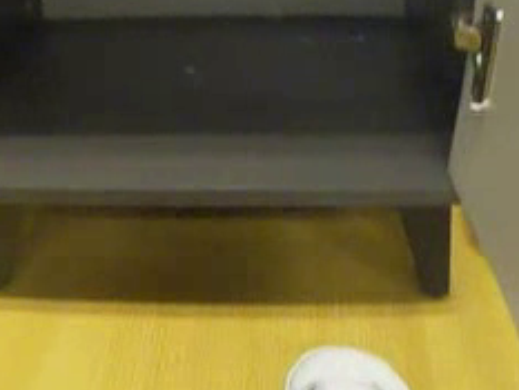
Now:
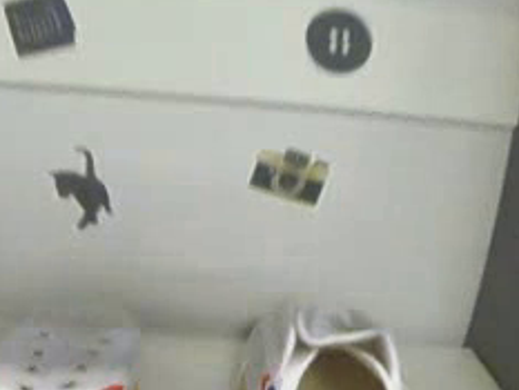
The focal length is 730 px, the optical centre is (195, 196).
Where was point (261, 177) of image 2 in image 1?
out of view
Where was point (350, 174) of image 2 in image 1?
out of view
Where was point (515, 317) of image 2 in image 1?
out of view
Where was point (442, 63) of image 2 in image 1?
out of view
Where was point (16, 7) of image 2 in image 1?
out of view
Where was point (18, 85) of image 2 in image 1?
out of view
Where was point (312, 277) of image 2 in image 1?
out of view
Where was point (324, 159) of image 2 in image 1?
out of view
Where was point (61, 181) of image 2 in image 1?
out of view
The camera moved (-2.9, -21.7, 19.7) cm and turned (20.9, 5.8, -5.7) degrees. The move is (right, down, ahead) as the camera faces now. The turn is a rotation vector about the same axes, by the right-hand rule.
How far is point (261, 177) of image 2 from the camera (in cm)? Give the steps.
In image 1: out of view, so can't triangulate
Depth ≈ 42.0 cm
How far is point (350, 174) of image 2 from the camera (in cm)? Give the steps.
In image 1: out of view, so can't triangulate
Depth ≈ 41.9 cm
